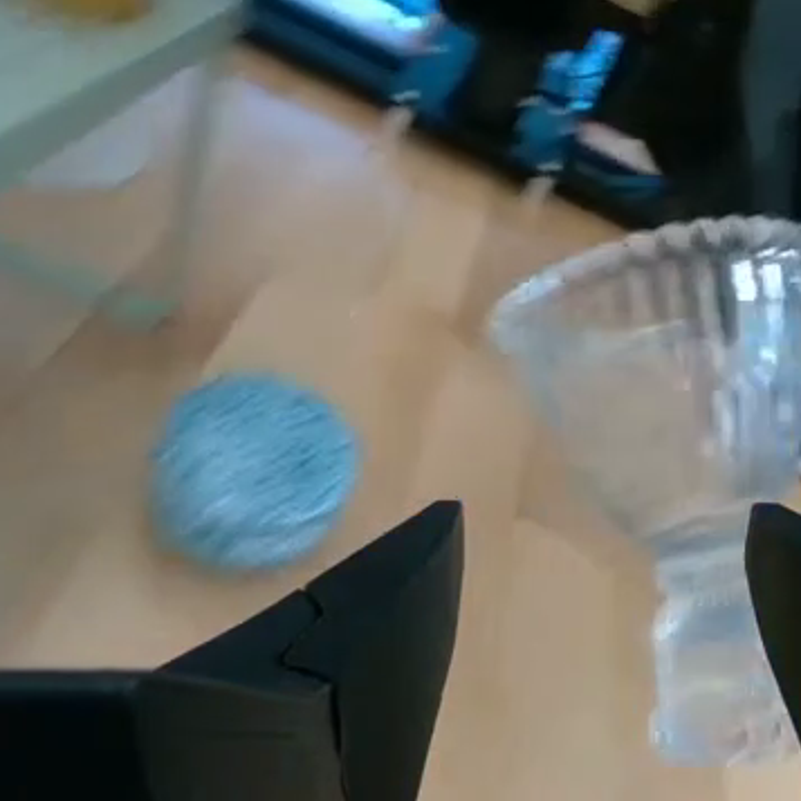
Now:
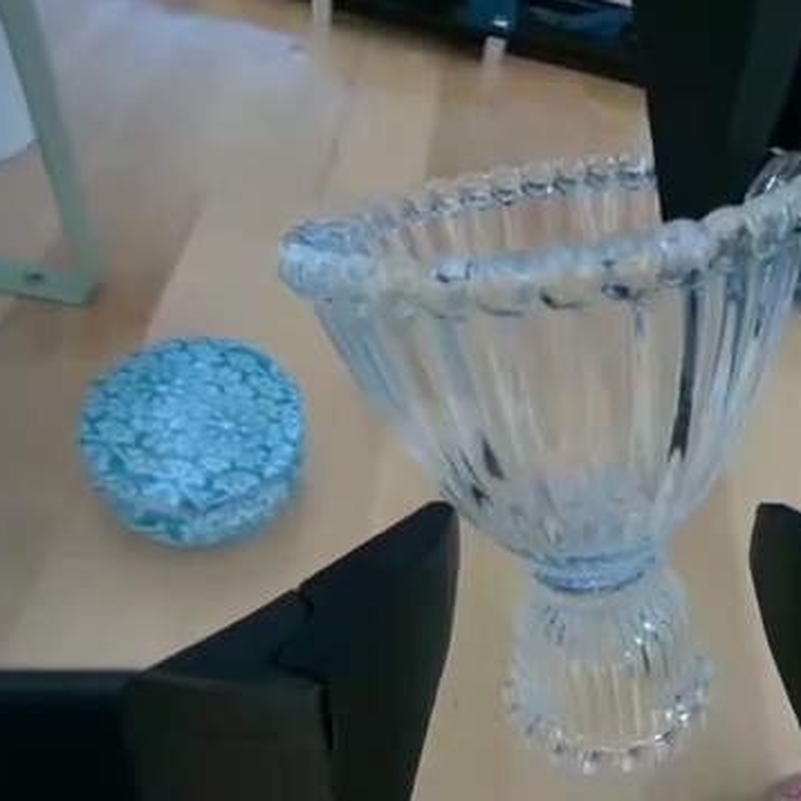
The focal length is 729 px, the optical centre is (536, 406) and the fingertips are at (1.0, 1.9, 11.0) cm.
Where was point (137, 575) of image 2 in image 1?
[170, 589]
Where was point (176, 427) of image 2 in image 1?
[247, 452]
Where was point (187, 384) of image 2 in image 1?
[261, 416]
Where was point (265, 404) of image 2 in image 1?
[328, 448]
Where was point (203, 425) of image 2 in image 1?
[272, 455]
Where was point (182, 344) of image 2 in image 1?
[258, 381]
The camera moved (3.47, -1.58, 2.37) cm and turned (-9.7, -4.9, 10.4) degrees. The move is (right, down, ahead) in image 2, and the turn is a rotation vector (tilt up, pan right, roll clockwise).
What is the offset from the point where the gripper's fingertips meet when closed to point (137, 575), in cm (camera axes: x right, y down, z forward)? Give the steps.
In image 1: (170, 589)
Lens distortion: small
Without the rotation = (170, 589) rotated by (9.7, 4.9, -10.4) degrees = (280, 511)
Shift in x = 280 - 137 = 143 px
Pixels from centre = 280 - 536 = -256 px
Depth = (focal length * move right - pixels from centre * move ahead) / shift = (729 * 3.47 - (-256) * 2.37) / 143 = (2529.63 - (-606.72)) / 143 = 3136.35 / 143 = 21.9 cm
Right of the camera ≈ -12.1 cm
Down from the camera ≈ 5.2 cm
Offset = (right, down, depth) - fingertips = (-12.1, 5.2, 21.9) - (1.0, 1.9, 11.0) = (-13.1, 3.3, 10.9) cm
Would closing now pinch that exact spot? no
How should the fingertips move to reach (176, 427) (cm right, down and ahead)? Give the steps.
In image 1: (247, 452)
Lens distortion: small
Without the rotation = (247, 452) rotated by (9.7, 4.9, -10.4) degrees = (319, 374)
Shift in x = 319 - 176 = 143 px
Pixels from centre = 319 - 536 = -217 px
Depth = (focal length * move right - pixels from centre * move ahead) / shift = (729 * 3.47 - (-217) * 2.37) / 143 = (2529.63 - (-514.29)) / 143 = 3043.92 / 143 = 21.3 cm
Right of the camera = (x - centre x) * depth / focal length = (176 - 536) * 21.3 / 729 = -10.5 cm
Down from the camera = (y - centre y) * depth / focal length = (427 - 406) * 21.3 / 729 = 0.6 cm
Offset = (right, down, depth) - fingertips = (-10.5, 0.6, 21.3) - (1.0, 1.9, 11.0) = (-11.5, -1.3, 10.3) cm
Would closing now pinch that exact spot? no
